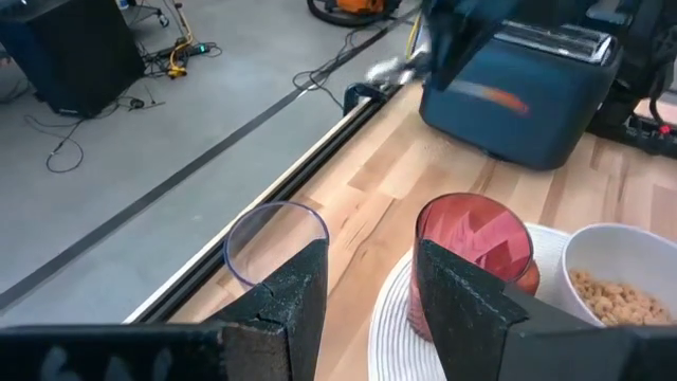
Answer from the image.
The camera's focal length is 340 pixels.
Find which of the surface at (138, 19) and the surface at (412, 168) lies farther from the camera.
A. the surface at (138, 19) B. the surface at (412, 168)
A.

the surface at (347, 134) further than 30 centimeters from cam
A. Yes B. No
A.

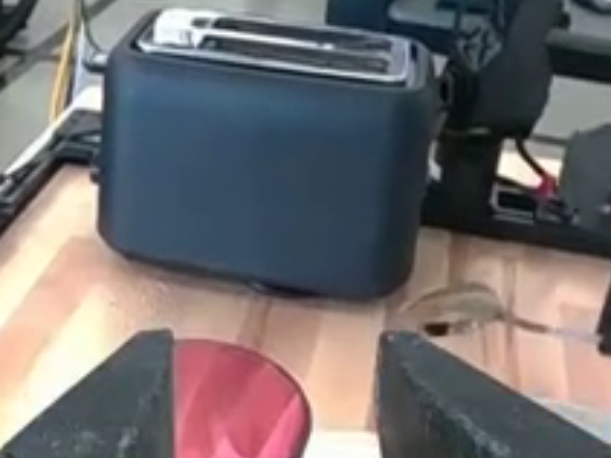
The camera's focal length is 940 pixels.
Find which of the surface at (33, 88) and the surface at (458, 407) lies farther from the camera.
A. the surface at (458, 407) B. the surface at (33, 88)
B.

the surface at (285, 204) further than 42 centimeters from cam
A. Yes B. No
A.

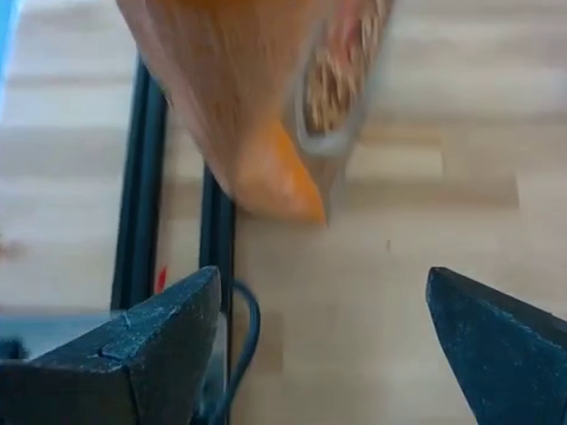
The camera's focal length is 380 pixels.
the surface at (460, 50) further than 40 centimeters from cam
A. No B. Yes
A.

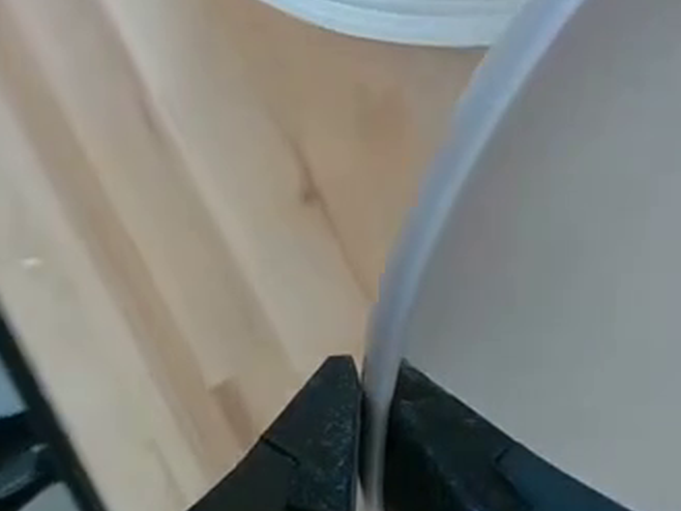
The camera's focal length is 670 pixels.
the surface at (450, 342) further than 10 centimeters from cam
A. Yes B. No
A.

